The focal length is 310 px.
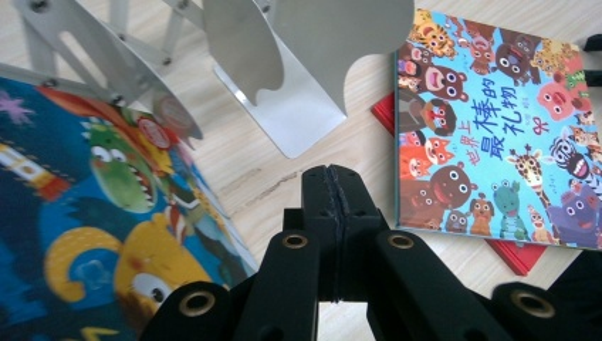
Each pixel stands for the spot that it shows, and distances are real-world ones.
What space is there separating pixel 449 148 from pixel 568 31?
0.33 m

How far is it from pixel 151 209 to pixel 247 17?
0.467ft

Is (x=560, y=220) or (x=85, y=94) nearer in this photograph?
(x=85, y=94)

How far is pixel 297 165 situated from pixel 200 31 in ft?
0.60

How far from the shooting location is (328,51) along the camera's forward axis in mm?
300

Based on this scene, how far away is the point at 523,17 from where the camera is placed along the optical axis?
0.44m

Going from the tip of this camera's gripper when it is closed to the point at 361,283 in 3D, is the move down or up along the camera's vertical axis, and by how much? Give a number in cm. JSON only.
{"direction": "down", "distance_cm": 2.3}

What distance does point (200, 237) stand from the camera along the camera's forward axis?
0.23 meters

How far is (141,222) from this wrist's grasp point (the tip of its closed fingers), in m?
0.13

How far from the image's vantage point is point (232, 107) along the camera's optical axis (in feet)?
1.07

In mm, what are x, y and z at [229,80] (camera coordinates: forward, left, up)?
(331, 77, 97)

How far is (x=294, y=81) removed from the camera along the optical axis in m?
0.34

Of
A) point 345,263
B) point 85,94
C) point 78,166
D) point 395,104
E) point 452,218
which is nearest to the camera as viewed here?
point 345,263

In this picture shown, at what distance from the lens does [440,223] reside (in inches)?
11.71

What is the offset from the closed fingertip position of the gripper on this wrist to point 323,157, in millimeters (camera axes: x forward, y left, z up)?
(218, -14, 22)

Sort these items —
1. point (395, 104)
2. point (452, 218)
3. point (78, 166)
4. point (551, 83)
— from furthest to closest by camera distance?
point (551, 83) → point (395, 104) → point (452, 218) → point (78, 166)

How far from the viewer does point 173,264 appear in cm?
19.0

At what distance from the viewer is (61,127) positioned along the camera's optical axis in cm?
17.8

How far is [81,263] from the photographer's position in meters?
0.14

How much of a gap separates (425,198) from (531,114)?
0.18 m

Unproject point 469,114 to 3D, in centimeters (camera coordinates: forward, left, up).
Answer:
(34.1, -18.7, 6.3)

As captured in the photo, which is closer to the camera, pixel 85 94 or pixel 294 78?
pixel 85 94

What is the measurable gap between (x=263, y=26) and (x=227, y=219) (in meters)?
0.17

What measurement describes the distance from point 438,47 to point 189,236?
337 millimetres

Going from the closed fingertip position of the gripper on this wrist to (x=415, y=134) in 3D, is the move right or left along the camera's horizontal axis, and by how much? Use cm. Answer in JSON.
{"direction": "right", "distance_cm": 10.9}

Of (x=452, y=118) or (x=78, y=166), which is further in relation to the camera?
(x=452, y=118)

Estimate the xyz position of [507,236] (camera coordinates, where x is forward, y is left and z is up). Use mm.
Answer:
(307, -207, -66)
